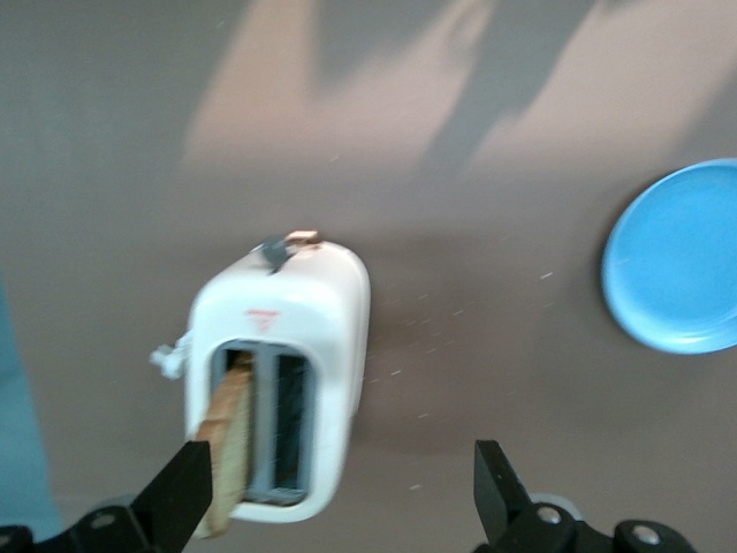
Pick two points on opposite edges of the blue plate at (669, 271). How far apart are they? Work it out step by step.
True span ≈ 18.5 cm
Edges: (669, 175), (669, 351)
Span in the image = 351 − 175 = 176 px
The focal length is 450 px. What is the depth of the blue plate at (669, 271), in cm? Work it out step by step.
Depth = focal length × true span / span in the image = 450 × 18.5 / 176 = 47.3 cm
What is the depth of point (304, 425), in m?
0.358
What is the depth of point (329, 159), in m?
0.459
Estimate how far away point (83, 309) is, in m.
0.511
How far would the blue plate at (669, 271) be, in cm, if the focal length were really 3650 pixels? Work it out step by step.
Depth = focal length × true span / span in the image = 3650 × 18.5 / 176 = 383.7 cm
